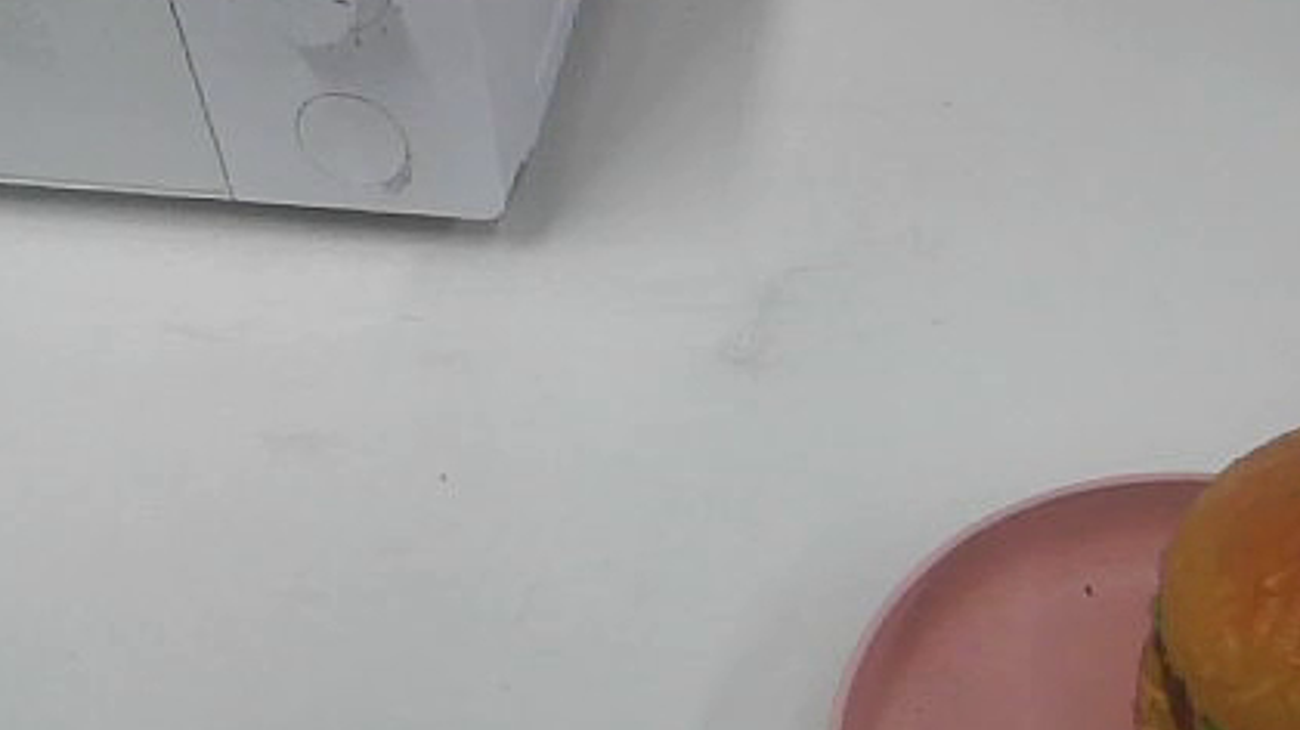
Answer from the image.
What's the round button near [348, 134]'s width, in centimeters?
3.4

